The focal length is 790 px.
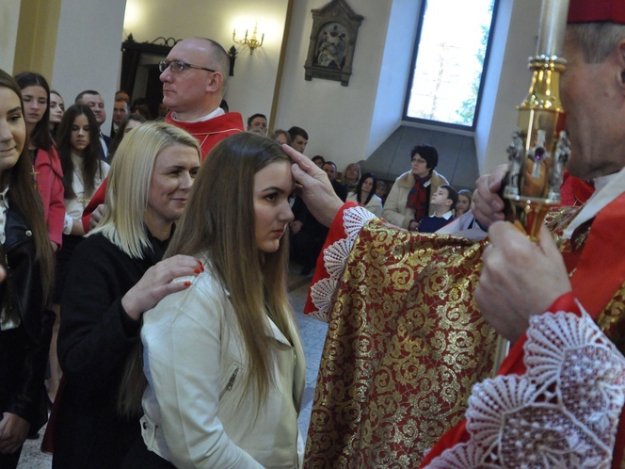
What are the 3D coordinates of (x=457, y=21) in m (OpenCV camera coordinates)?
(2.58, -3.79, 13.96)

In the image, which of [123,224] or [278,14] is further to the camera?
[278,14]

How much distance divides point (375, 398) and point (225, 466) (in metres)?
0.41

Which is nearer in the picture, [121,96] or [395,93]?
[121,96]

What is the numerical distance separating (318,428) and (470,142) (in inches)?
489

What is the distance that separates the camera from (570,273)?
138 centimetres

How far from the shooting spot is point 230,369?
195cm

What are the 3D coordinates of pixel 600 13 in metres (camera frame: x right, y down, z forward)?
(0.46, -0.36, 1.27)

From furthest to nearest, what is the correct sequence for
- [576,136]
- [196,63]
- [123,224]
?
[196,63], [123,224], [576,136]

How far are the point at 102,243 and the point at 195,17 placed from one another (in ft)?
38.4

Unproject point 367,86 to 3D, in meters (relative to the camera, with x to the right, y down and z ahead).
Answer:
(0.93, -2.51, 13.32)

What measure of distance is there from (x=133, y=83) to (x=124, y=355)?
1197cm

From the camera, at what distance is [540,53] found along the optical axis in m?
1.11

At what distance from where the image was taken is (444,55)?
46.1ft

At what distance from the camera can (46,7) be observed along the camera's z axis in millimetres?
6573

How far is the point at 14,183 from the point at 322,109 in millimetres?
11194

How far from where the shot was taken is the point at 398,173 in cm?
1314

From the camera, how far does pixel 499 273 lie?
43.7 inches

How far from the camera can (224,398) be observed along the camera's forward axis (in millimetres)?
1950

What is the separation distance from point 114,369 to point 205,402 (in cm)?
44

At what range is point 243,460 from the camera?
1883 millimetres

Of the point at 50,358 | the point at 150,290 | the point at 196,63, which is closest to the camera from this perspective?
the point at 150,290

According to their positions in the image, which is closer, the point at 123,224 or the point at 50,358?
the point at 123,224
